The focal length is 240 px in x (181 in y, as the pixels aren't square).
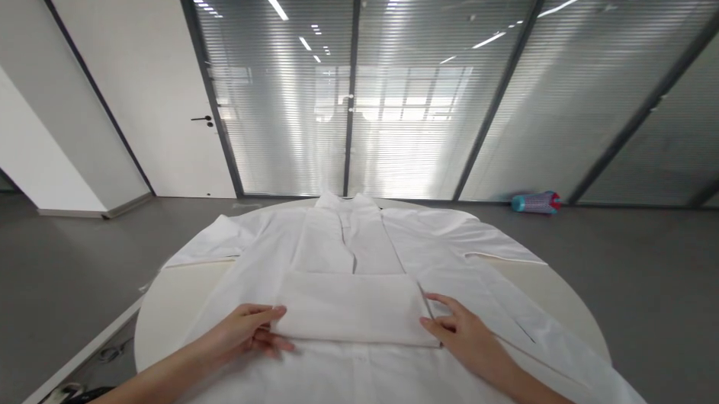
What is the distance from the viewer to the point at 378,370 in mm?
290

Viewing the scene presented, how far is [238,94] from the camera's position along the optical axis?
15.911 ft

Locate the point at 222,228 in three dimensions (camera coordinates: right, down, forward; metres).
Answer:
(-0.347, 0.089, 0.564)

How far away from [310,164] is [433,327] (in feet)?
16.671

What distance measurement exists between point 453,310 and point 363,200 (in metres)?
0.480

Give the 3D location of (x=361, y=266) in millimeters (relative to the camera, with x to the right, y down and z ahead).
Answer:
(3, 170, 474)

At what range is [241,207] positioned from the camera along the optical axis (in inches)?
88.17

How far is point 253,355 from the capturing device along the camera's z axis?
0.943 feet

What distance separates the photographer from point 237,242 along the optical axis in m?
0.521

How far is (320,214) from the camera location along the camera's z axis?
26.14 inches

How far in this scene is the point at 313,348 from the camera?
30.7cm

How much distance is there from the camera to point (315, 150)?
5.242 metres

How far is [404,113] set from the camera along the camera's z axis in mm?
7642

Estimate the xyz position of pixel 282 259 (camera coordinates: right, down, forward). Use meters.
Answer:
(-0.162, 0.159, 0.480)
